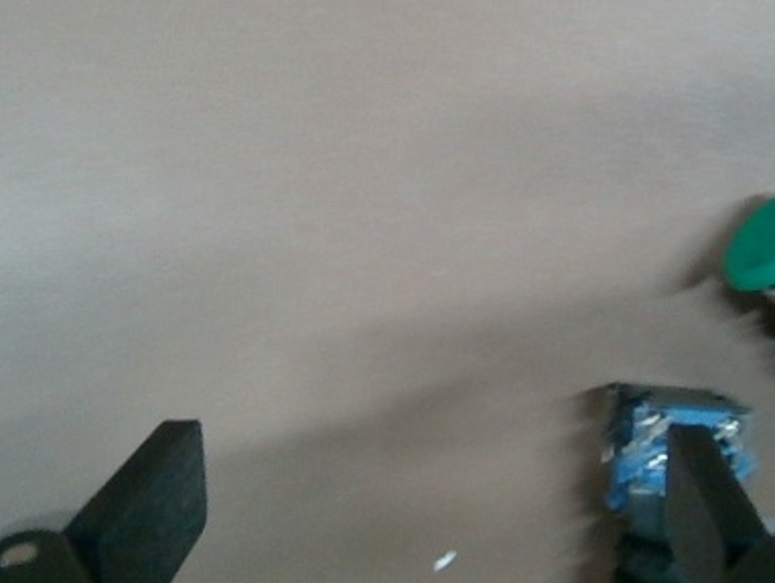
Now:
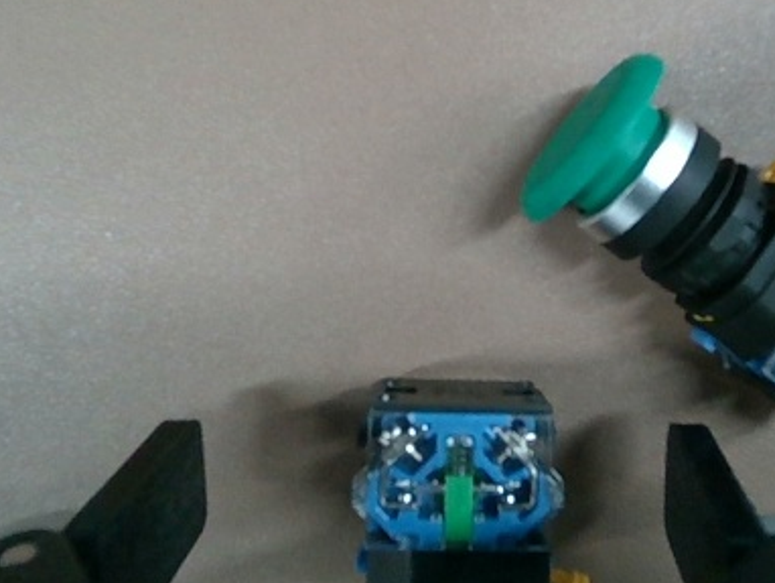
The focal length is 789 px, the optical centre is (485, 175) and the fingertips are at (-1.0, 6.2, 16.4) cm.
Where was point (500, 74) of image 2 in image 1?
[699, 187]
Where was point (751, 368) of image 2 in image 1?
out of view
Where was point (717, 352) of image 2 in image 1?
out of view
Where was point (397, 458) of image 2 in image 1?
[655, 435]
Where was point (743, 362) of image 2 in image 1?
out of view
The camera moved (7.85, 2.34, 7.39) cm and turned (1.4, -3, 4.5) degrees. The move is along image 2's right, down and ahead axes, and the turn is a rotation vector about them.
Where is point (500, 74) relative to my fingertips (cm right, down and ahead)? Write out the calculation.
Match in image 1: (699, 187)
Lens distortion: small
Without the rotation = (699, 187) rotated by (-1.4, 3, -4.5) degrees = (745, 188)
Parallax in x = 745 - 500 = 245 px
Pixels from centre = 745 - 485 = 260 px
Depth = (focal length · move right - pixels from centre · move ahead) / parallax = (789 · 7.85 - 260 · 7.39) / 245 = (6193.65 - 1921.4) / 245 = 4272.25 / 245 = 17.4 cm
Right of the camera = (x - centre x) · depth / focal length = (500 - 485) · 17.4 / 789 = 0.3 cm
Down from the camera = (y - centre y) · depth / focal length = (74 - 175) · 17.4 / 789 = -2.2 cm
Offset = (right, down, depth) - fingertips = (0.3, -2.2, 17.4) - (-1.0, 6.2, 16.4) = (1.3, -8.4, 1.0) cm
Between the fingers? no
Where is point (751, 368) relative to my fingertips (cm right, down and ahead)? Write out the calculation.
Match in image 1: out of view, so can't triangulate
Depth by eye ≈ 14.8 cm
Right of the camera = (x - centre x) · depth / focal length = (751 - 485) · 14.8 / 789 = 5.0 cm
Down from the camera = (y - centre y) · depth / focal length = (368 - 175) · 14.8 / 789 = 3.6 cm
Offset = (right, down, depth) - fingertips = (5.0, 3.6, 14.8) - (-1.0, 6.2, 16.4) = (6.0, -2.6, -1.6) cm
Between the fingers? no
